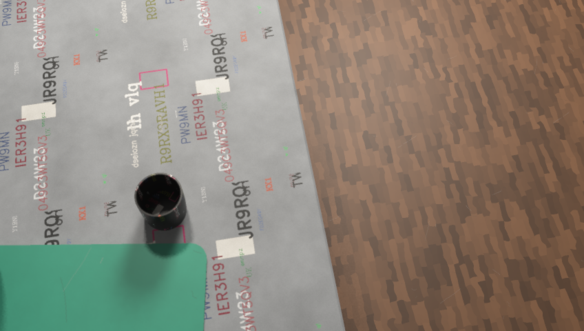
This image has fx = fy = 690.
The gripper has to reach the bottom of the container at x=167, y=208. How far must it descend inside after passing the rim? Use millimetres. roughly 32 millimetres
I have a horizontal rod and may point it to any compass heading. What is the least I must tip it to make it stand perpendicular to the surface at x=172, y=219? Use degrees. roughly 2 deg
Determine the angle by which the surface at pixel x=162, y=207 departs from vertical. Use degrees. roughly 90 deg
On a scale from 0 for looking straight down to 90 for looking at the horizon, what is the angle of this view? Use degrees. roughly 27 deg
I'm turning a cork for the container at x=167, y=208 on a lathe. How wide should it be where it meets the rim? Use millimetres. roughly 39 millimetres
